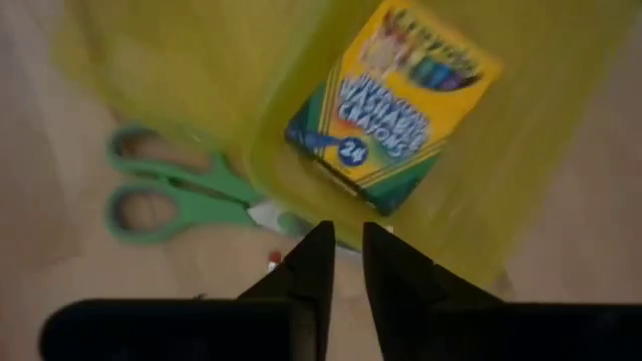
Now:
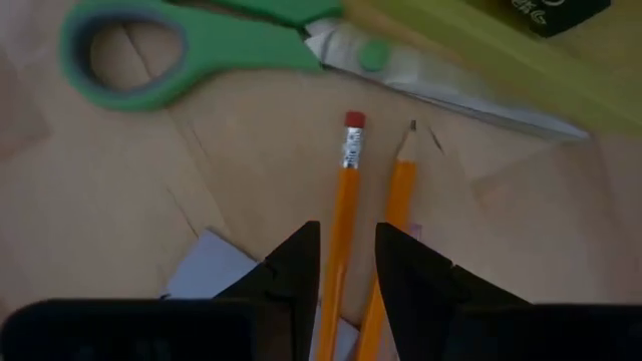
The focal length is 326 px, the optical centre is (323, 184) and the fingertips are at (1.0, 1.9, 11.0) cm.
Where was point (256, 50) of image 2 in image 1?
[218, 215]
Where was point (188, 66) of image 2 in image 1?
[178, 221]
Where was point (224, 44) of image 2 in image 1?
[200, 211]
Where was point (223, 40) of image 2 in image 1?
[200, 209]
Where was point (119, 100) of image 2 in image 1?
[133, 237]
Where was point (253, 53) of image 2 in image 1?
[216, 216]
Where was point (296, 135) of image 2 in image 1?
[239, 264]
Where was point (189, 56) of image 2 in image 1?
[179, 215]
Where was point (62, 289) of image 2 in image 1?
out of view
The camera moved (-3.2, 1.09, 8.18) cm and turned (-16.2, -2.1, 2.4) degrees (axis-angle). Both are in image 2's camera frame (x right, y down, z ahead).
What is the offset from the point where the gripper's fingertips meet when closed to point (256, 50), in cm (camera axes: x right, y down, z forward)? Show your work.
Match in image 1: (218, 215)
Lens distortion: small
With the camera's turn undone = (218, 215) rotated by (16.2, 2.1, -2.4) degrees = (229, 126)
Shift in y = 126 - 50 = 76 px
Pixels from centre = 126 - 184 = -58 px
Depth = (focal length * move down - pixels from centre * move ahead) / shift = (326 * 1.09 - (-58) * 8.18) / 76 = (355.34 - (-474.44)) / 76 = 829.78 / 76 = 10.9 cm
Right of the camera = (x - centre x) * depth / focal length = (256 - 323) * 10.9 / 326 = -2.2 cm
Down from the camera = (y - centre y) * depth / focal length = (50 - 184) * 10.9 / 326 = -4.5 cm
From the fingertips = (right, down, depth) - fingertips = (-2.2, -4.5, 10.9) - (1.0, 1.9, 11.0) = (-3.2, -6.4, -0.1) cm
Between the fingers? no
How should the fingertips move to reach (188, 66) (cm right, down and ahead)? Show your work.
Match in image 1: (178, 221)
Lens distortion: small
With the camera's turn undone = (178, 221) rotated by (16.2, 2.1, -2.4) degrees = (191, 134)
Shift in y = 134 - 66 = 68 px
Pixels from centre = 134 - 184 = -50 px
Depth = (focal length * move down - pixels from centre * move ahead) / shift = (326 * 1.09 - (-50) * 8.18) / 68 = (355.34 - (-409)) / 68 = 764.34 / 68 = 11.2 cm
Right of the camera = (x - centre x) * depth / focal length = (188 - 323) * 11.2 / 326 = -4.6 cm
Down from the camera = (y - centre y) * depth / focal length = (66 - 184) * 11.2 / 326 = -4.1 cm
From the fingertips = (right, down, depth) - fingertips = (-4.6, -4.1, 11.2) - (1.0, 1.9, 11.0) = (-5.6, -6.0, 0.2) cm
Between the fingers? no
